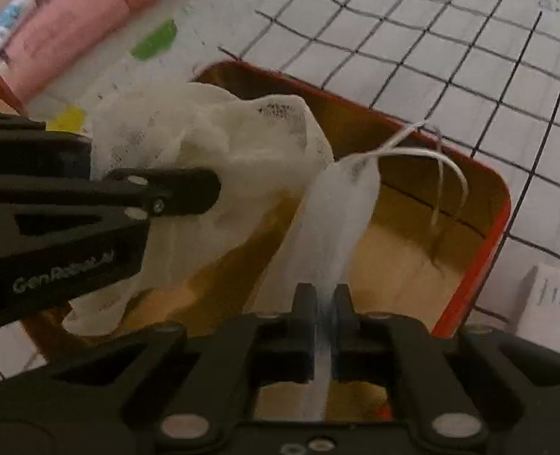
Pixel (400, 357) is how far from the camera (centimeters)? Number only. 8.0
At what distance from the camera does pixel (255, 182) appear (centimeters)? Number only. 19.4
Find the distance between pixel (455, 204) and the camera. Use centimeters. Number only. 21.9
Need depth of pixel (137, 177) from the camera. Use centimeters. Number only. 15.5
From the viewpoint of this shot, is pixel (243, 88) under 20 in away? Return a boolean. True
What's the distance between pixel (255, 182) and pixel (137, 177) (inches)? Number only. 2.2
